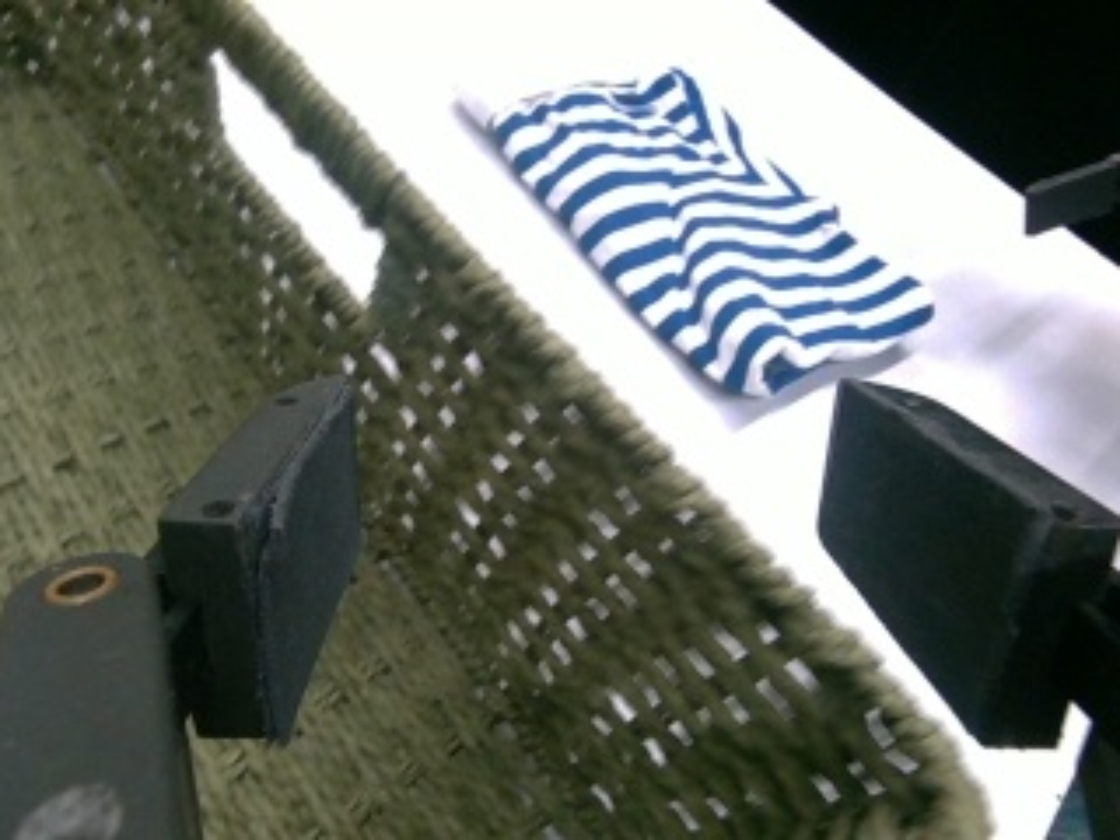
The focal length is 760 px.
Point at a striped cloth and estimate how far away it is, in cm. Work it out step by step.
Pixel: (722, 253)
Opposite edges: (550, 92), (843, 358)
Apparent span = sqrt((843 - 550)^2 + (358 - 92)^2) = 396 px
True span: about 18.8 cm
Depth = focal length * true span / apparent span = 760 * 18.8 / 396 = 36.1 cm
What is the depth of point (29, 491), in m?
0.209
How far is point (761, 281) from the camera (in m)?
0.340
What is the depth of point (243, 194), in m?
0.212
